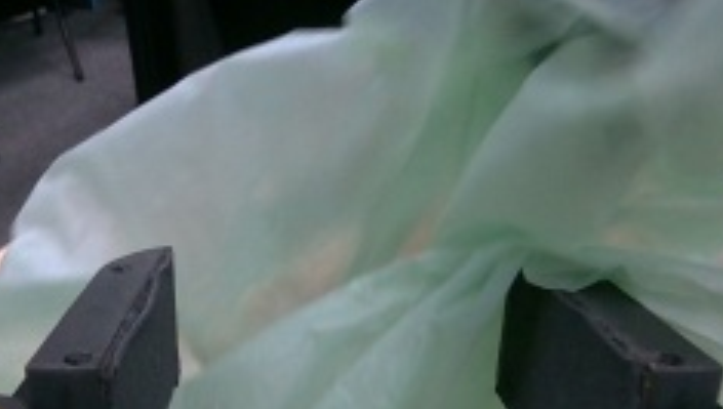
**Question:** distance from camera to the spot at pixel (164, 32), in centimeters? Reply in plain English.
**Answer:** Relative to the camera, the spot at pixel (164, 32) sits at a depth of 151.5 cm.

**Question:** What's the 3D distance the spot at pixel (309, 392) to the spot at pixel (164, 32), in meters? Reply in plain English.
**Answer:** From the spot at pixel (309, 392) to the spot at pixel (164, 32) it is 1.540 m.

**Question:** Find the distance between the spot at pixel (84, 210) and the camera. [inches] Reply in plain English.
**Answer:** From where the picture was taken, the spot at pixel (84, 210) is about 4.2 in away.

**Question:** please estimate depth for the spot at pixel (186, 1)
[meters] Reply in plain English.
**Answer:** The distance between the lens and the spot at pixel (186, 1) is 1.506 m.

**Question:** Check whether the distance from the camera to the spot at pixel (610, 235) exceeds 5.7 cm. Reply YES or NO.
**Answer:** YES.

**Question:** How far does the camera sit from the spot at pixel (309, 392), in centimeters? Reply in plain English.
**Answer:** From where the picture was taken, the spot at pixel (309, 392) is about 10.0 cm away.

